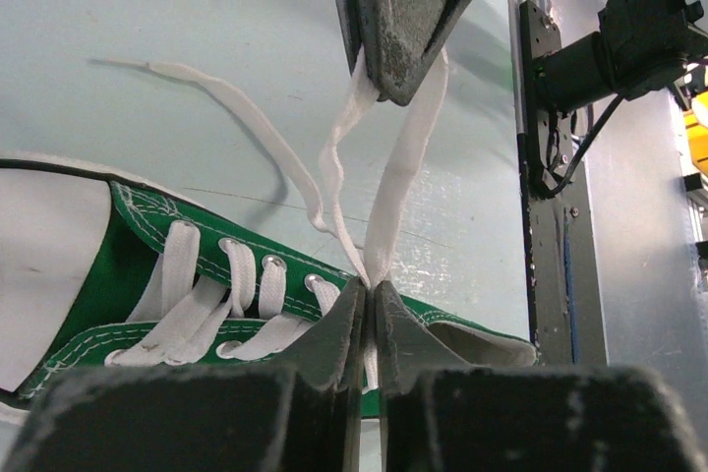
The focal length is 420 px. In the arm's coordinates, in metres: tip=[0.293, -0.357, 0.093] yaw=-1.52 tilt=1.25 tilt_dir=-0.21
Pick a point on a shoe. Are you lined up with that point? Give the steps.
Shoe: at (111, 277)
Going straight down, the gripper lands at: (268, 308)
Gap right in the image ≈ -0.074 m
Gap up in the image ≈ 0.001 m
Image right, in the arm's axes = (cos(yaw), sin(yaw)) = (cos(-1.52), sin(-1.52)) = (0.051, -0.999)
Image up, in the arm's axes = (-sin(yaw), cos(yaw)) = (0.999, 0.051)
Move = gap right * image right + gap up * image up = -0.074 * (0.051, -0.999) + 0.001 * (0.999, 0.051) = (-0.003, 0.074) m
New position = tip + move = (0.293, -0.357) + (-0.003, 0.074) = (0.290, -0.283) m
Length of the move = sqrt((-0.003)^2 + 0.074^2) = 0.074 m
Lined up (within 0.02 m)? 0.074 >= 0.02, so no
